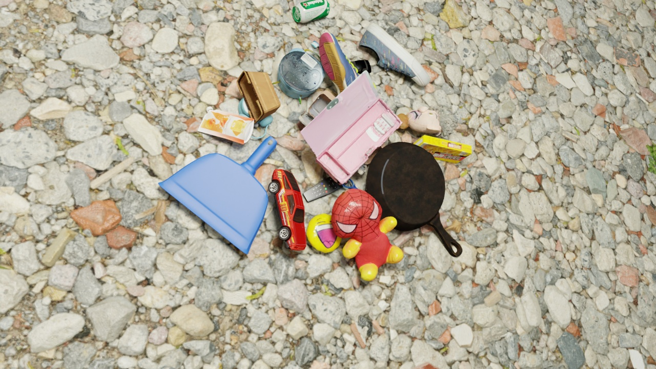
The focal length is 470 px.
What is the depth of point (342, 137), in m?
1.14
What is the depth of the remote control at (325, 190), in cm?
116.8
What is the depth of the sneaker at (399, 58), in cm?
133.7
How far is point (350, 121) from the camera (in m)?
1.10
